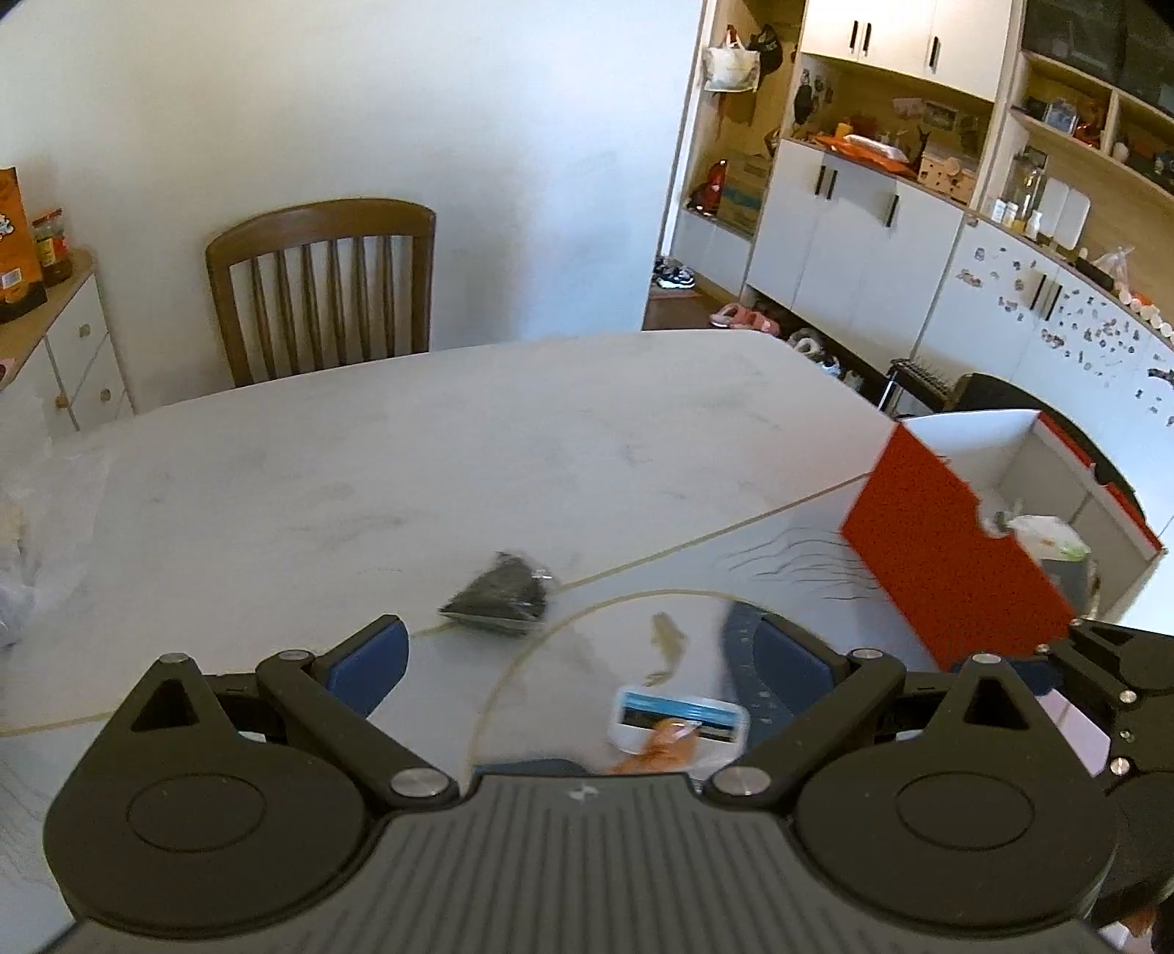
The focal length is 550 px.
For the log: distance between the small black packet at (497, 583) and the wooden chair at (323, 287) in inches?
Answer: 37.2 inches
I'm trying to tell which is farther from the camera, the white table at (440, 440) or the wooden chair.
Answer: the wooden chair
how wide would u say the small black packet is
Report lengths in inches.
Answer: 1.9 inches
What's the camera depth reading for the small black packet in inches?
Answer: 11.7 inches
